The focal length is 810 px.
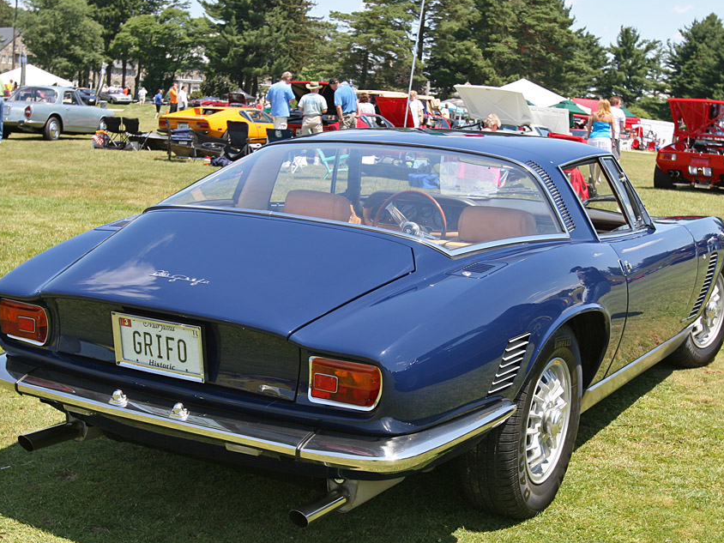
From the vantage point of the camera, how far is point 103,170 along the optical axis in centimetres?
1435

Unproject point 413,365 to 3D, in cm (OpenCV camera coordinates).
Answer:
(14, 26, 228)

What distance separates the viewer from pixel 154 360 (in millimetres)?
2547

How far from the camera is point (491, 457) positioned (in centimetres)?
270

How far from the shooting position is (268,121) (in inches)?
873

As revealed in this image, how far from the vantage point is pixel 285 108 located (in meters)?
16.7

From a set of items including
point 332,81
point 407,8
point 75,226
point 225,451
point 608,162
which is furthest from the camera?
point 407,8

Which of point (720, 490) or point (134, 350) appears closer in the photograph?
point (134, 350)

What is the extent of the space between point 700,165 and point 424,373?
653 inches

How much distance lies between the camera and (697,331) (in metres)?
4.95

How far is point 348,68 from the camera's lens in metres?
77.0

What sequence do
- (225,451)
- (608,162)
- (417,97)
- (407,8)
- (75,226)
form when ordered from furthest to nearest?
1. (407,8)
2. (417,97)
3. (75,226)
4. (608,162)
5. (225,451)

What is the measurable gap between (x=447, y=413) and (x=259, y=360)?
577 millimetres

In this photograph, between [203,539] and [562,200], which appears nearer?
[203,539]

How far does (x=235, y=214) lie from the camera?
3.06 m

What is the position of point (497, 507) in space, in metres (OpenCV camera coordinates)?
(0.48, 0.83, 2.84)

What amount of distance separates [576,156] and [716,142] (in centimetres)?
1605

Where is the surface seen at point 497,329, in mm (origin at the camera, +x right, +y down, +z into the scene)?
(426, 183, 2547)

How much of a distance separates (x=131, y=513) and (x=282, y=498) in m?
0.55

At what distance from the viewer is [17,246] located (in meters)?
7.17

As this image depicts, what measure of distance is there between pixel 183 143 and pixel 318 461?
16.1 m

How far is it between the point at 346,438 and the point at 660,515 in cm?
147

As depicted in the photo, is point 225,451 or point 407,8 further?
point 407,8
